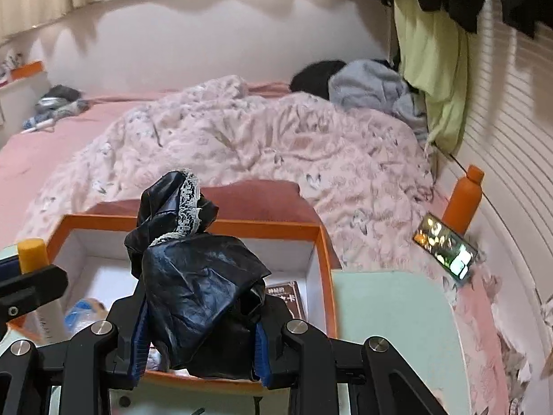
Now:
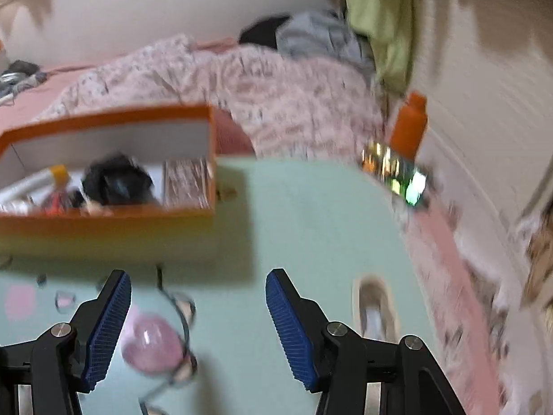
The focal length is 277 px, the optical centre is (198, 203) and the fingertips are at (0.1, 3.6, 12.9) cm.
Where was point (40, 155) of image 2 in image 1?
[105, 244]
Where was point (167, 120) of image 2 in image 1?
[270, 237]
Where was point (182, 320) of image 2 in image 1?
out of view
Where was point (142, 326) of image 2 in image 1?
out of view
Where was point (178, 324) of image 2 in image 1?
out of view
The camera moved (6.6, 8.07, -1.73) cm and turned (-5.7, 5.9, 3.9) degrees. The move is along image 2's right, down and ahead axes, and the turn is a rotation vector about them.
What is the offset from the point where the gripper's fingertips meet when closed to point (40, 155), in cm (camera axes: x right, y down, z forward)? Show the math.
In image 1: (105, 244)
Lens distortion: too large to triangulate
Estimated depth ≈ 28.5 cm
Right of the camera ≈ -18.7 cm
Down from the camera ≈ -5.7 cm
From the fingertips = (right, down, depth) - fingertips = (-18.7, -5.7, 28.5) - (0.1, 3.6, 12.9) = (-18.8, -9.3, 15.6) cm
Is that point where the fingertips would close? no
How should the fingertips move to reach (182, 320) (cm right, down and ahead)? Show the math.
In image 1: out of view, so can't triangulate
Estimated depth ≈ 17.9 cm
Right of the camera ≈ -1.1 cm
Down from the camera ≈ 8.0 cm
From the fingertips = (right, down, depth) - fingertips = (-1.1, 8.0, 17.9) - (0.1, 3.6, 12.9) = (-1.2, 4.4, 5.0) cm
Is that point where the fingertips would close? no
